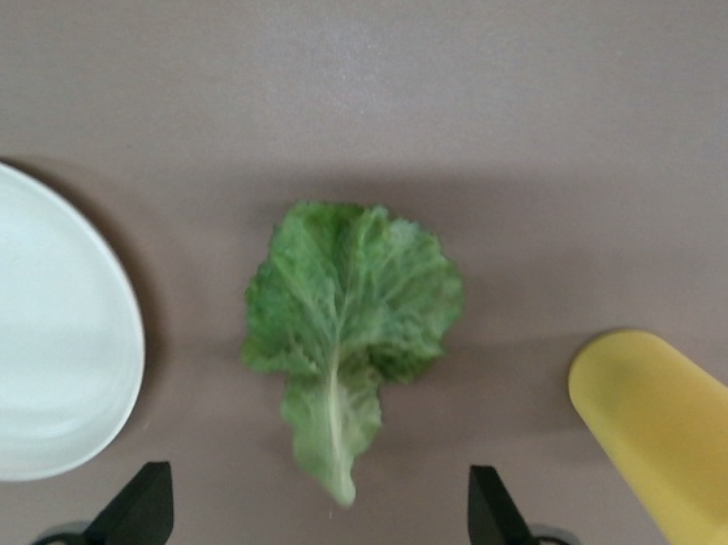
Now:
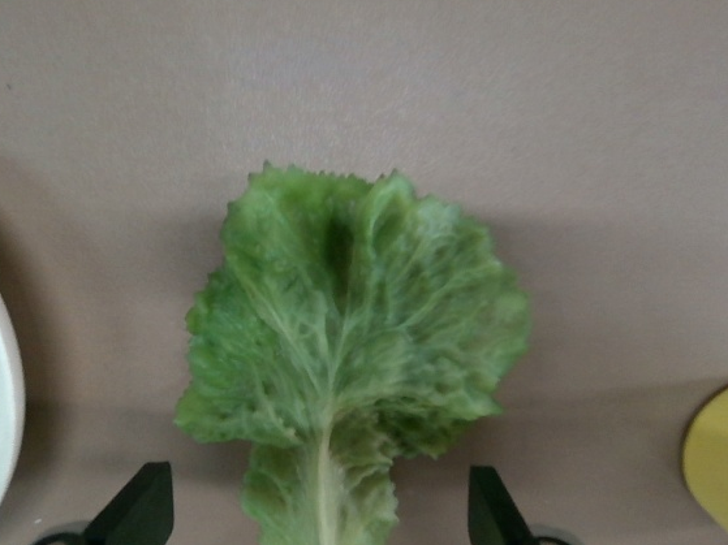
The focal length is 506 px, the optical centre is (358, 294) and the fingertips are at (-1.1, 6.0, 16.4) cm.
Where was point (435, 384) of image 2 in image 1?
[403, 336]
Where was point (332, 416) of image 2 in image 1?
[338, 357]
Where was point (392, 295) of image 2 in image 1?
[376, 280]
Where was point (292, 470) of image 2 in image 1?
[314, 390]
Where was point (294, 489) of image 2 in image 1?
[315, 402]
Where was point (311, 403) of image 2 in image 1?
[325, 348]
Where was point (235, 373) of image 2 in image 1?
[276, 329]
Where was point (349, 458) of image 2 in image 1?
[350, 383]
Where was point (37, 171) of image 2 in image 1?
[146, 197]
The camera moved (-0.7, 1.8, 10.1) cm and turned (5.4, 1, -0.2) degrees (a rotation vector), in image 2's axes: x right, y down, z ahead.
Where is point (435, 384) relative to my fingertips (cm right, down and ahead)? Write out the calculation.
Same point in image 1: (403, 336)
Lens distortion: small
With the camera's turn undone = (403, 336) rotated by (-5.4, -1, 0.2) degrees = (394, 385)
Shift in x = 394 - 435 = -41 px
Pixels from centre = 394 - 358 = 36 px
Depth = (focal length * move right - pixels from centre * move ahead) / shift = (506 * (-0.7) - 36 * 10.1) / (-41) = (-354.2 - 363.6) / (-41) = -717.8 / (-41) = 17.5 cm
Right of the camera = (x - centre x) * depth / focal length = (435 - 358) * 17.5 / 506 = 2.7 cm
Down from the camera = (y - centre y) * depth / focal length = (384 - 294) * 17.5 / 506 = 3.1 cm
From the fingertips = (right, down, depth) - fingertips = (2.7, 3.1, 17.5) - (-1.1, 6.0, 16.4) = (3.8, -2.9, 1.1) cm
Between the fingers? no
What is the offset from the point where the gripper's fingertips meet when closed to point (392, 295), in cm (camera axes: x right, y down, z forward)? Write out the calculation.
Same point in image 1: (376, 280)
Lens distortion: small
With the camera's turn undone = (376, 280) rotated by (-5.4, -1, 0.2) degrees = (367, 328)
Shift in y = 328 - 295 = 33 px
Pixels from centre = 328 - 294 = 34 px
Depth = (focal length * move down - pixels from centre * move ahead) / shift = (506 * 1.8 - 34 * 10.1) / 33 = (910.8 - 343.4) / 33 = 567.4 / 33 = 17.2 cm
Right of the camera = (x - centre x) * depth / focal length = (392 - 358) * 17.2 / 506 = 1.2 cm
Down from the camera = (y - centre y) * depth / focal length = (295 - 294) * 17.2 / 506 = 0.0 cm
From the fingertips = (right, down, depth) - fingertips = (1.2, 0.0, 17.2) - (-1.1, 6.0, 16.4) = (2.3, -6.0, 0.8) cm
Between the fingers? no
